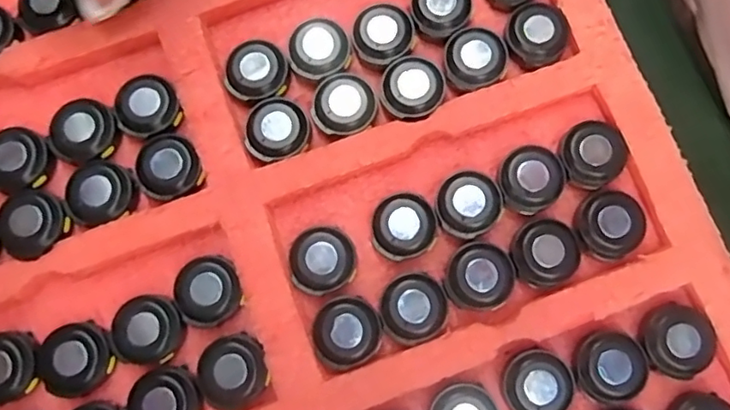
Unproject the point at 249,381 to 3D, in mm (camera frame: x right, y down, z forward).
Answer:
(-48, 74, 249)

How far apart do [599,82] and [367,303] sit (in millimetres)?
146

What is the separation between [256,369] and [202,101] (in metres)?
0.12

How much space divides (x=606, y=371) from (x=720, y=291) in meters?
0.06

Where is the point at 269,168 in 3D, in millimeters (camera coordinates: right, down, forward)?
(-43, -17, 267)

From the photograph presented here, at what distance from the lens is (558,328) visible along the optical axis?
24.7 cm

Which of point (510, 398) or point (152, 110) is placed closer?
point (510, 398)

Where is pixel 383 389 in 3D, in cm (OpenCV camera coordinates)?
(0.8, 7.7, 24.5)

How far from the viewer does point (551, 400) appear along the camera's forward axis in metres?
0.24

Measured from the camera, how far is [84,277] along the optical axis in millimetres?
271

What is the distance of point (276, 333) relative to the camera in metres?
0.25

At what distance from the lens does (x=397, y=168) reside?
0.905 ft

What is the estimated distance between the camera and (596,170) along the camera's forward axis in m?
0.26

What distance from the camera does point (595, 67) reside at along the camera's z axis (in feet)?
0.88

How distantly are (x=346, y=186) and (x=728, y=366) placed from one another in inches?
7.27

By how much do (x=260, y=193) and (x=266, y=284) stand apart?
0.04 meters

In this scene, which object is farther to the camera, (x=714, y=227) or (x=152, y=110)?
(x=152, y=110)

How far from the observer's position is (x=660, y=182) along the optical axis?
25.7 cm

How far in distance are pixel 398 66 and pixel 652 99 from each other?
0.12 metres

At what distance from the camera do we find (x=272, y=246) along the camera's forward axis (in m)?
0.26
